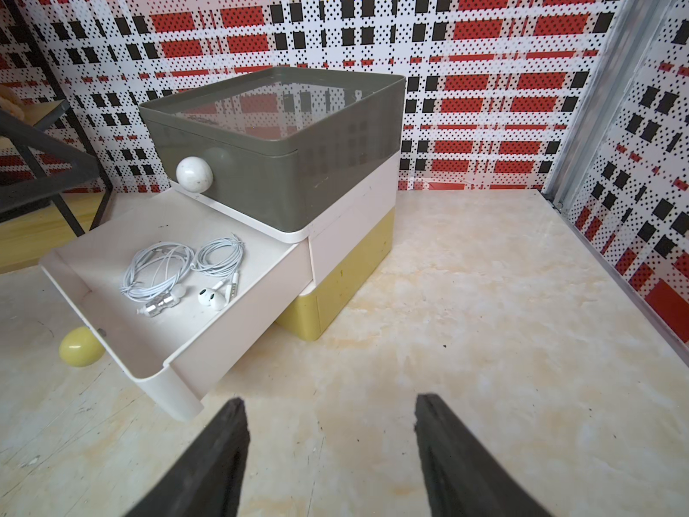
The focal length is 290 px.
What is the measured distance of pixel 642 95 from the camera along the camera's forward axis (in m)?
0.418

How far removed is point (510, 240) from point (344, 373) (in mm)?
335

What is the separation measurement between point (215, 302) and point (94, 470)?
17.1 centimetres

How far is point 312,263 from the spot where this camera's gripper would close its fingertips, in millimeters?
186

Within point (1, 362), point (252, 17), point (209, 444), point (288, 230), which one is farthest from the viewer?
point (252, 17)

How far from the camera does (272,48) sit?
0.469 m

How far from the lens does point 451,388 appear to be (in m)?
0.301

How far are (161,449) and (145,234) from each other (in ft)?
0.679

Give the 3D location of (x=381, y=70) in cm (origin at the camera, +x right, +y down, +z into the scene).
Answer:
(6.0, -29.4, 48.6)

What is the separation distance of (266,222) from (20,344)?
1.234 ft

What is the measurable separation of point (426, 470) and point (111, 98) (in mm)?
720

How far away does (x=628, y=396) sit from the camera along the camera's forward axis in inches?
11.67

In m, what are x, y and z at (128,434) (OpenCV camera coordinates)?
(-0.208, 0.158, 0.268)

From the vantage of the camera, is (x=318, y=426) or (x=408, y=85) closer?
(x=318, y=426)

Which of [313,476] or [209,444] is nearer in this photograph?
[209,444]

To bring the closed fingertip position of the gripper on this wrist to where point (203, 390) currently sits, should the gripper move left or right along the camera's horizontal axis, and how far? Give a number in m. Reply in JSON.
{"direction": "left", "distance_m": 0.099}

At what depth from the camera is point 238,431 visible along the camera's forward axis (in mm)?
88

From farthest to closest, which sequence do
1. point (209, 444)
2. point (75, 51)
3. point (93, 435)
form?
point (75, 51), point (93, 435), point (209, 444)

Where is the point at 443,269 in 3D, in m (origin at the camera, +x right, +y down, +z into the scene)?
(0.142, 0.015, 0.428)

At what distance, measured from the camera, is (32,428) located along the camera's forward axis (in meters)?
0.270

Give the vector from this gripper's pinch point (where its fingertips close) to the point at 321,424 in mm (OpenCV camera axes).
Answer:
(-18, 97, 180)

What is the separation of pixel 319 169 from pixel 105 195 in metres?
0.608

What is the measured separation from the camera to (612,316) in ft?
1.203

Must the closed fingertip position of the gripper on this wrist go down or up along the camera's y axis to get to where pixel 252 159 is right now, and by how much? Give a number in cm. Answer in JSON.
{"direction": "up", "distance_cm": 11.8}

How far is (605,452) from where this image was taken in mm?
261

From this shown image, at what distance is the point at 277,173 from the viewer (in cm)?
20.7
